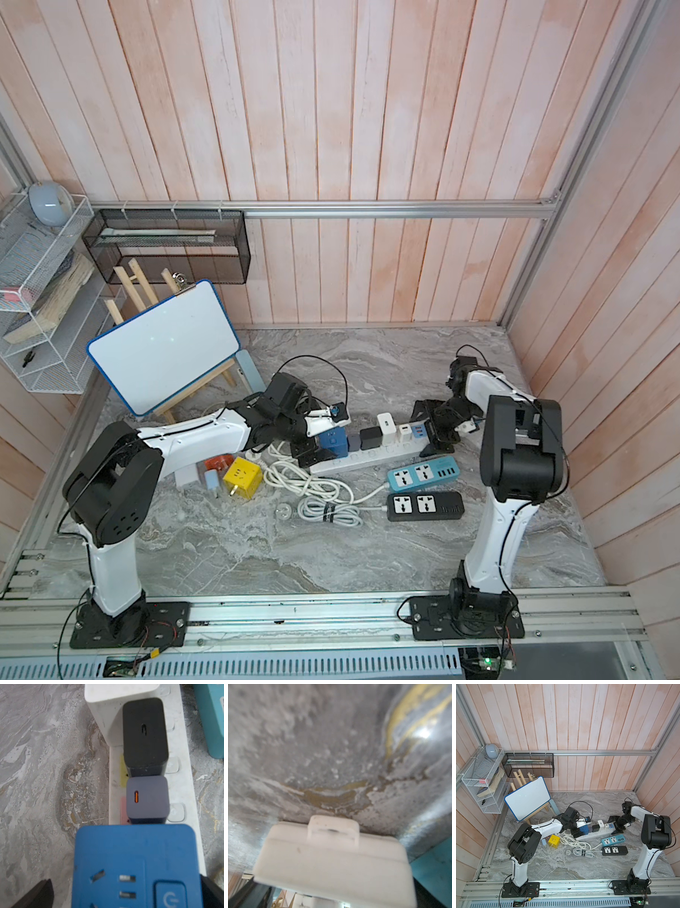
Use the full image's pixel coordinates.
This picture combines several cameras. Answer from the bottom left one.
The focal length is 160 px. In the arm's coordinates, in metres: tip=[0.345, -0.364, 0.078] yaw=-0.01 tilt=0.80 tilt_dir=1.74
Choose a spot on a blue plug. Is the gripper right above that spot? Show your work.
Blue plug: pixel (136, 877)
Spot straight below the gripper: (123, 884)
Error right in the picture ≈ 0.010 m
Error up in the picture ≈ 0.007 m
Picture right, in the arm's axes = (cos(yaw), sin(yaw)) = (cos(-0.01), sin(-0.01)) = (1.000, -0.010)
Picture up, in the arm's axes = (-sin(yaw), cos(yaw)) = (0.010, 1.000)
Move = error right × picture right + error up × picture up = 0.010 × (1.000, -0.010) + 0.007 × (0.010, 1.000) = (0.010, 0.007) m
New position = tip + move = (0.345, -0.364) + (0.010, 0.007) = (0.355, -0.357) m
Distance to move = √(0.010² + 0.007²) = 0.012 m
Lined up (within 0.02 m)? 0.012 < 0.02, so yes
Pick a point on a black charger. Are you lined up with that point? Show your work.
Black charger: pixel (143, 733)
Spot straight below the gripper: (123, 884)
Error right in the picture ≈ 0.016 m
Error up in the picture ≈ 0.088 m
Picture right, in the arm's axes = (cos(yaw), sin(yaw)) = (cos(-0.01), sin(-0.01)) = (1.000, -0.010)
Picture up, in the arm's axes = (-sin(yaw), cos(yaw)) = (0.010, 1.000)
Move = error right × picture right + error up × picture up = 0.016 × (1.000, -0.010) + 0.088 × (0.010, 1.000) = (0.017, 0.088) m
New position = tip + move = (0.345, -0.364) + (0.017, 0.088) = (0.362, -0.276) m
Distance to move = √(0.017² + 0.088²) = 0.090 m
Lined up (within 0.02 m)? 0.090 ≥ 0.02, so no
